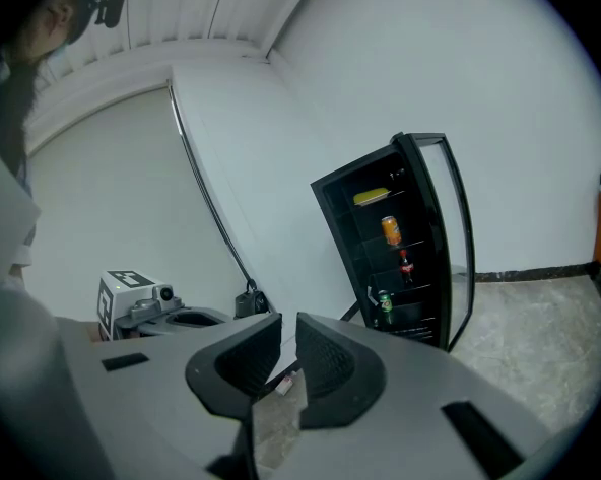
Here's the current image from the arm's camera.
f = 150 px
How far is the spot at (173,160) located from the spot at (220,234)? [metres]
Estimated: 0.642 m.
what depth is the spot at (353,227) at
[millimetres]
About 814 mm from the camera.
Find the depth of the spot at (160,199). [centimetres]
It's 75.6 cm away.
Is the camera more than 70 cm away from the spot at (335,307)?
yes
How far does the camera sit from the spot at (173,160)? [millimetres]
Somewhere near 801 mm.
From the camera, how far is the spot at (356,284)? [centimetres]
The depth is 66.5 cm.
